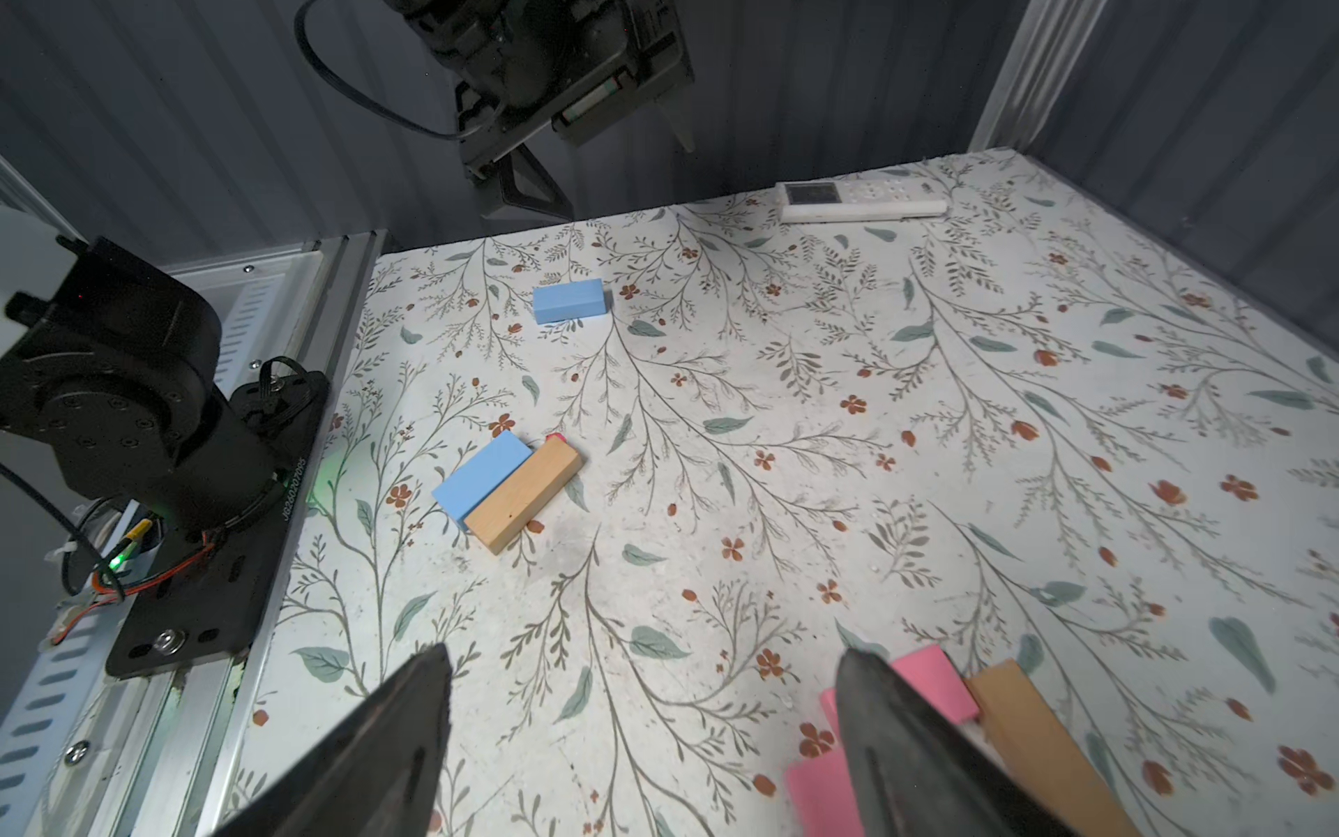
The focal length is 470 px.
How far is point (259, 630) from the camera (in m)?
0.261
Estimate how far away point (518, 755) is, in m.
0.219
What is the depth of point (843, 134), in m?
0.520
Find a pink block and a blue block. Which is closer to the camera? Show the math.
Pink block: at (820, 777), depth: about 19.5 cm
Blue block: at (565, 300), depth: about 39.2 cm
Compare the depths: 19.5 < 39.2
Answer: pink block
